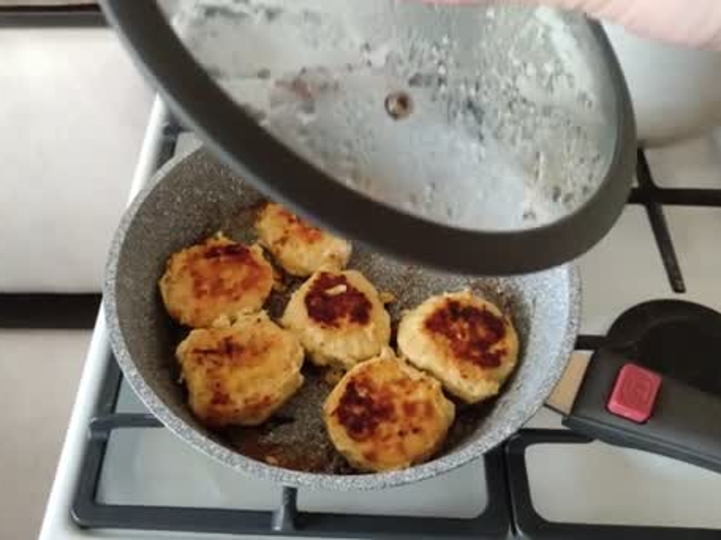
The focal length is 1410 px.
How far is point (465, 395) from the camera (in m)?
0.798
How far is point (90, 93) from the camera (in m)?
1.067
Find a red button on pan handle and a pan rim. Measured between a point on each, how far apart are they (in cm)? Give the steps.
Red button on pan handle: at (634, 393), depth: about 73.5 cm
Pan rim: at (293, 474), depth: about 70.5 cm
Difference in the image plane: about 18.1 cm
Depth difference = 73.5 - 70.5 = 3.0 cm
Straight-line distance = sqrt(difference in the image plane^2 + depth difference^2) = sqrt(18.1^2 + 3.0^2) = 18.3 cm
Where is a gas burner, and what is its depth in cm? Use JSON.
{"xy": [698, 351], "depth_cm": 81.2}
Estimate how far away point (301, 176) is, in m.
0.576
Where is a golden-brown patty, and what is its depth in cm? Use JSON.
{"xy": [388, 416], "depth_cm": 77.4}
